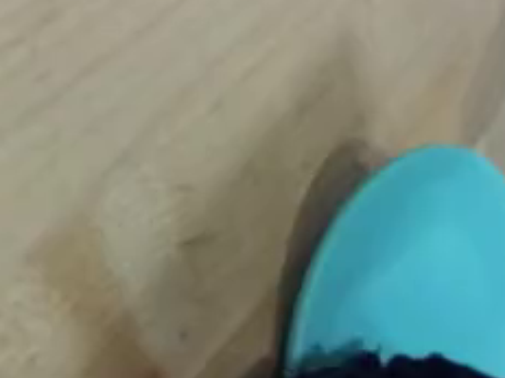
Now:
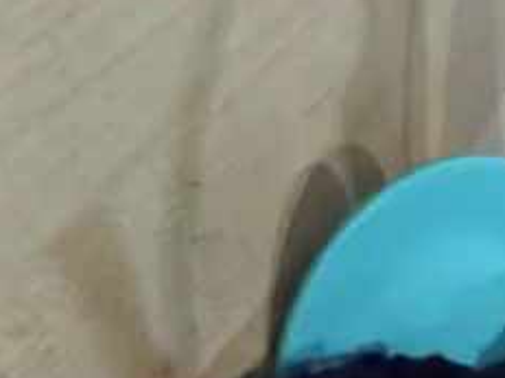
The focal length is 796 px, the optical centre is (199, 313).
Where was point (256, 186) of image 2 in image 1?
[249, 188]
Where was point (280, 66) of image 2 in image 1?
[273, 65]
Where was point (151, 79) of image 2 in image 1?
[136, 82]
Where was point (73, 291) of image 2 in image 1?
[56, 299]
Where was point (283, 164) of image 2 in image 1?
[277, 165]
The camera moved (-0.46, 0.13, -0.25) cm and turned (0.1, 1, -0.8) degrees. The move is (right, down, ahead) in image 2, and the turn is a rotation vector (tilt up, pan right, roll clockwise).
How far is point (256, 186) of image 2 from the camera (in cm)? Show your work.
Same point in image 1: (249, 188)
Lens distortion: small
Without the rotation = (249, 188) rotated by (-0.1, -1, 0.8) degrees = (237, 190)
Parallax in x = 237 - 256 = -19 px
Pixels from centre = 237 - 199 = 38 px
Depth = (focal length * move right - pixels from centre * move ahead) / parallax = (796 * (-0.46) - 38 * (-0.25)) / (-19) = (-366.16 - (-9.5)) / (-19) = -356.66 / (-19) = 18.8 cm
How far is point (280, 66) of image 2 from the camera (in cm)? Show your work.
Same point in image 1: (273, 65)
Lens distortion: small
Without the rotation = (273, 65) rotated by (-0.1, -1, 0.8) degrees = (262, 68)
Parallax in x = 262 - 280 = -18 px
Pixels from centre = 262 - 199 = 63 px
Depth = (focal length * move right - pixels from centre * move ahead) / parallax = (796 * (-0.46) - 63 * (-0.25)) / (-18) = (-366.16 - (-15.75)) / (-18) = -350.41 / (-18) = 19.5 cm
